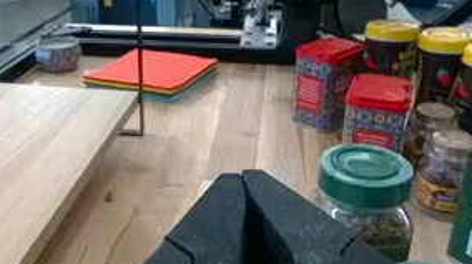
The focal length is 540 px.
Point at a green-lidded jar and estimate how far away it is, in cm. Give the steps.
Position in the image: (366, 173)
Edges: (318, 195), (402, 205)
Size in the image = √((402 - 318)² + (205 - 195)²) = 85 px
Physical size ≈ 3.9 cm
Distance from the camera = focal length × physical size / size in the image = 540 × 3.9 / 85 = 24.8 cm
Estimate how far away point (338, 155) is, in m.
0.275
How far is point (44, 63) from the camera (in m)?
0.733
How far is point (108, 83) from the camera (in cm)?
65.6
